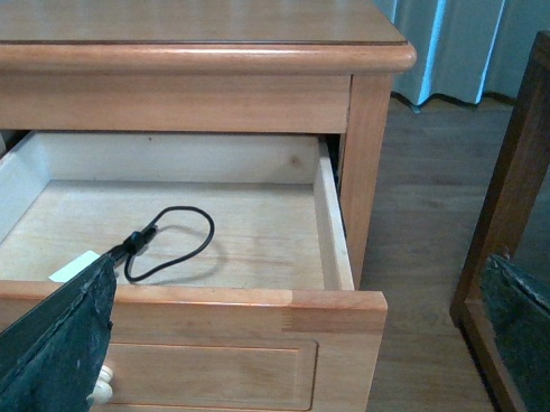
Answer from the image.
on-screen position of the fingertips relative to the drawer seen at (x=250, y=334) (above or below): above
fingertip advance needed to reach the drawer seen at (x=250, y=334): 109 mm
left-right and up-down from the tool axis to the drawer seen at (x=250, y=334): 10 mm left, 157 mm down
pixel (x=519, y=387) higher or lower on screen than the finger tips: lower
